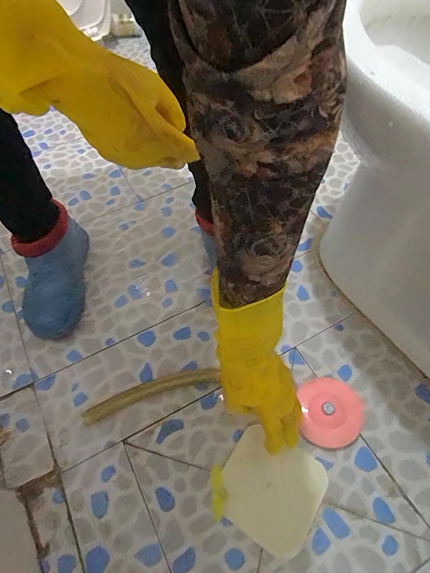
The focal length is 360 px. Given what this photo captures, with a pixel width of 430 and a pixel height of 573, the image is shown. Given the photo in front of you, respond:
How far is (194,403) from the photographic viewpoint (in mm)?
531

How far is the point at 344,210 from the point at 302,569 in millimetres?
533

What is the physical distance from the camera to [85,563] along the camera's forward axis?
1.405 feet

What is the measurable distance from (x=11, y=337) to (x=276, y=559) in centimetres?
50.8

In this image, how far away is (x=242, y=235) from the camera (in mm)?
283

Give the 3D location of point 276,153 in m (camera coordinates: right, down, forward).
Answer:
(0.039, -0.086, 0.232)

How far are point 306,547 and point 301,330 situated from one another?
0.958ft

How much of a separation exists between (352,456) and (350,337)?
0.18 metres

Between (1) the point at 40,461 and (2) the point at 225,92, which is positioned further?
(1) the point at 40,461

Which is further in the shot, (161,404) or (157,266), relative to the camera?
(157,266)

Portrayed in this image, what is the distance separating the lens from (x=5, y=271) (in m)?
0.68

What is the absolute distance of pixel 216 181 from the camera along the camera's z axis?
0.27m

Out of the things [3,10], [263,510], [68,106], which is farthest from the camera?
[263,510]

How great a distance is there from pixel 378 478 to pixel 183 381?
0.29 m

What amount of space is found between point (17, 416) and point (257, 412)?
364 millimetres

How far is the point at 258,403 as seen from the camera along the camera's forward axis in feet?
1.30

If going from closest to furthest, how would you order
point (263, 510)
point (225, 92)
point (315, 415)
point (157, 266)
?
1. point (225, 92)
2. point (263, 510)
3. point (315, 415)
4. point (157, 266)

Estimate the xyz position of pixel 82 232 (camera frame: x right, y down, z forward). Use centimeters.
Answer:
(-25.4, -10.3, 69.3)

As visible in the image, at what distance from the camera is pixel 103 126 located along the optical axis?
305mm

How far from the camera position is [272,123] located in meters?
0.21

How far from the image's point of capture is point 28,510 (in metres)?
0.46

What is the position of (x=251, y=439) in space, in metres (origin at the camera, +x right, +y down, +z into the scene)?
(0.051, 0.215, 0.505)
